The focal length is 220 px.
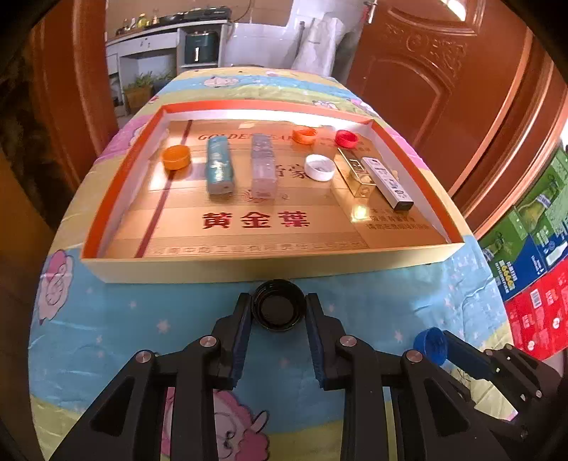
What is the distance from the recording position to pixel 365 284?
148mm

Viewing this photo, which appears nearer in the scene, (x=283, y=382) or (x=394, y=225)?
(x=283, y=382)

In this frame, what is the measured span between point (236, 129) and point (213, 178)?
0.379 ft

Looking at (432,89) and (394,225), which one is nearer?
(394,225)

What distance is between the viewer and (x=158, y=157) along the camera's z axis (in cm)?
19.3

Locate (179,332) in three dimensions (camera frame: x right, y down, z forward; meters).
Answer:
(-0.059, 0.053, 0.112)

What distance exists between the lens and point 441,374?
51mm

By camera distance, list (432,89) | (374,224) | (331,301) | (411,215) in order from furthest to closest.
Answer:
(432,89) → (411,215) → (374,224) → (331,301)

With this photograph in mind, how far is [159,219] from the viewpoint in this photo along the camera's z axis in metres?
0.144

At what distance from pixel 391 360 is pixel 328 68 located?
1611 mm

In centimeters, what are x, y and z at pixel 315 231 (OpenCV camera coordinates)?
(2.5, -0.8, 15.4)

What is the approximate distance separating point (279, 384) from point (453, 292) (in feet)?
0.580

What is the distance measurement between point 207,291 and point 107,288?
0.075 m

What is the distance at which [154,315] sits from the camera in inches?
4.45

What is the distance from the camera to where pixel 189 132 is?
8.85 inches

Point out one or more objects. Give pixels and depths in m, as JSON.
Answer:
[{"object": "black bottle cap", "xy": [279, 312], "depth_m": 0.121}, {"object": "blue cap", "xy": [431, 346], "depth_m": 0.115}, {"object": "red cap", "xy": [347, 138], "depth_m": 0.260}, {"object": "shallow orange-rimmed tray", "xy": [269, 269], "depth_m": 0.124}, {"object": "white cap", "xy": [319, 167], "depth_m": 0.198}]

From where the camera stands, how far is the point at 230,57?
1.387 meters

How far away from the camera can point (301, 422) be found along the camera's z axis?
9.2 centimetres
